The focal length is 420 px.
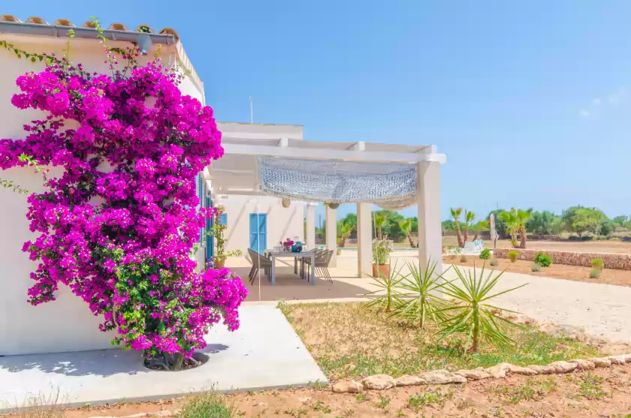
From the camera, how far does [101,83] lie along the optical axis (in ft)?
12.7

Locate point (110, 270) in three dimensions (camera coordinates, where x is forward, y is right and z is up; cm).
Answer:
(344, -169, -51)

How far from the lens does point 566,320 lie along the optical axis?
6203 millimetres

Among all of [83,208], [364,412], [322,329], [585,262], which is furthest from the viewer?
[585,262]

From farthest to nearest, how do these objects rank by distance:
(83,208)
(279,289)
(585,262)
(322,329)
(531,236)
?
(531,236)
(585,262)
(279,289)
(322,329)
(83,208)

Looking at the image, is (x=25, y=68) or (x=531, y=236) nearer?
(x=25, y=68)

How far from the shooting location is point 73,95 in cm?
377

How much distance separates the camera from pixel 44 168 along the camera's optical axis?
13.4ft

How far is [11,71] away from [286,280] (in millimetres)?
7272

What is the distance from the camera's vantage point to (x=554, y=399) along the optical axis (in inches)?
123

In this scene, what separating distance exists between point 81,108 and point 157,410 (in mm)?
2614

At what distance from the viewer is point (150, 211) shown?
11.9 ft

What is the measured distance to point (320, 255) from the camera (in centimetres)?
1015

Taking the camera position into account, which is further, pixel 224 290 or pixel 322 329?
pixel 322 329

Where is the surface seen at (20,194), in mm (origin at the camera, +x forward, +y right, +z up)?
(4105, -2892, 140)

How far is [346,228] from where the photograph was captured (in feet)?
104

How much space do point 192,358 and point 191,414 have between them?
4.39 feet

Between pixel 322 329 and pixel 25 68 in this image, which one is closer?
pixel 25 68

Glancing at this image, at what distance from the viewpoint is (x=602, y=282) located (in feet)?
37.1

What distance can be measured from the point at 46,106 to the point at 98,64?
0.77 metres

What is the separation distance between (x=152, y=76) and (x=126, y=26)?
2.08ft

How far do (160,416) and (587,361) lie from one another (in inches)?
145

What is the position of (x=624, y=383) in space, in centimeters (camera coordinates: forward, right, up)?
(351, 259, -146)
